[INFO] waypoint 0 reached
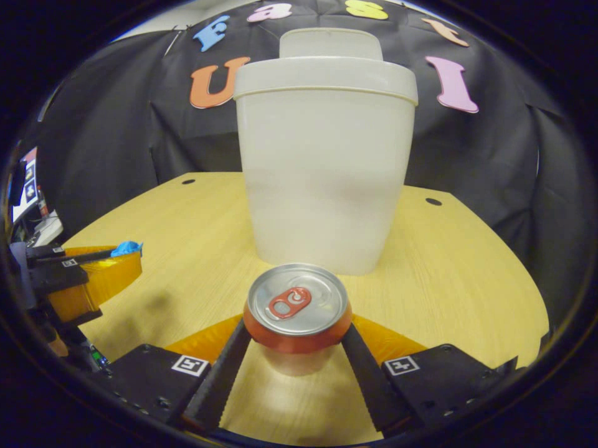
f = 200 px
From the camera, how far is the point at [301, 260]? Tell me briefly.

About 28cm from the camera.

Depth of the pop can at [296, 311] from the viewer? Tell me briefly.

Depth: 10cm.

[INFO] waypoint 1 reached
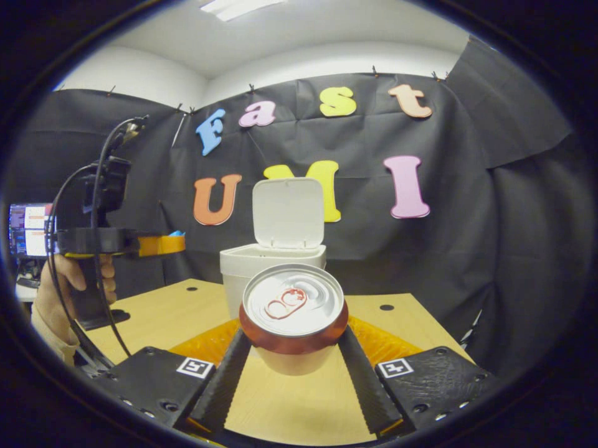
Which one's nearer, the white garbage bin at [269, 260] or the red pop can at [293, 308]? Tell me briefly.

The red pop can is nearer the lens.

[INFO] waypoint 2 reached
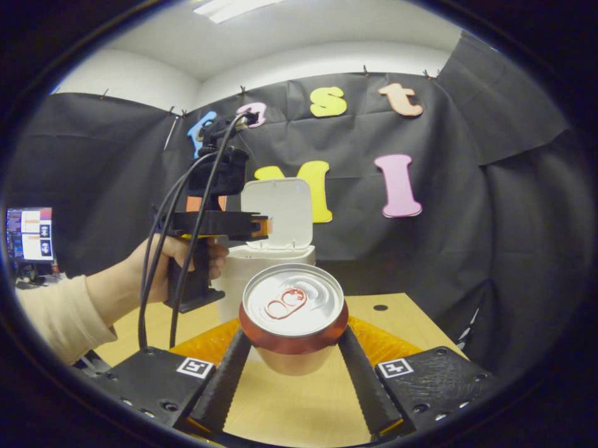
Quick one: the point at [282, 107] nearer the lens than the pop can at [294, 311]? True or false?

false

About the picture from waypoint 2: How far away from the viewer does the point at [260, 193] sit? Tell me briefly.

Depth: 51cm.

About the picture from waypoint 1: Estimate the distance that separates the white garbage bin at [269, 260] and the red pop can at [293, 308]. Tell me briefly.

Looks like 24cm.

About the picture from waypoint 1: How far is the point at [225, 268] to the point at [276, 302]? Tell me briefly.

Best guess: 28cm.

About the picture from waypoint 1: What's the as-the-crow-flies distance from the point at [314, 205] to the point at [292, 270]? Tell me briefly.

That's roughly 39cm.

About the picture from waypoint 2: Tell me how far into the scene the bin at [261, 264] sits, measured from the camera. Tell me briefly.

Approximately 32cm.

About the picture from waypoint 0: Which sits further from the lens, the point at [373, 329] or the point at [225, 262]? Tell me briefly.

The point at [225, 262], it's more distant.

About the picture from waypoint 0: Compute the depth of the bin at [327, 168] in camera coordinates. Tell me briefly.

Around 20cm.

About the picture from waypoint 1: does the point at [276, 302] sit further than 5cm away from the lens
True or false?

true

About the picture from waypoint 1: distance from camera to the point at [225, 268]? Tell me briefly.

Somewhere near 35cm.

